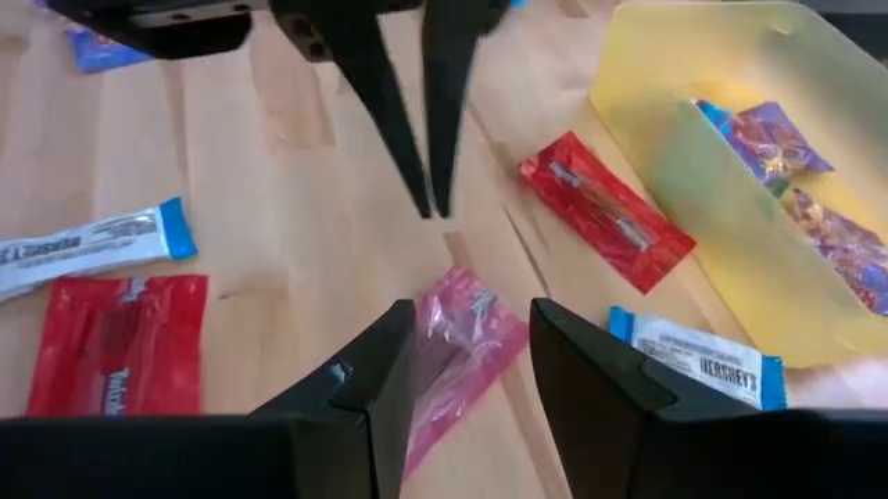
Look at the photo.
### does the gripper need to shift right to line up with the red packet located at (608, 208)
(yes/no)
yes

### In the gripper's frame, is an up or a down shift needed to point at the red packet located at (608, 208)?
down

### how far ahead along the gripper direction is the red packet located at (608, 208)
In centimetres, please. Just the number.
17.6

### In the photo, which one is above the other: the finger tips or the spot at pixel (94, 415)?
the finger tips

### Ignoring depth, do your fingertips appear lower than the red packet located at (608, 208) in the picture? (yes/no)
yes

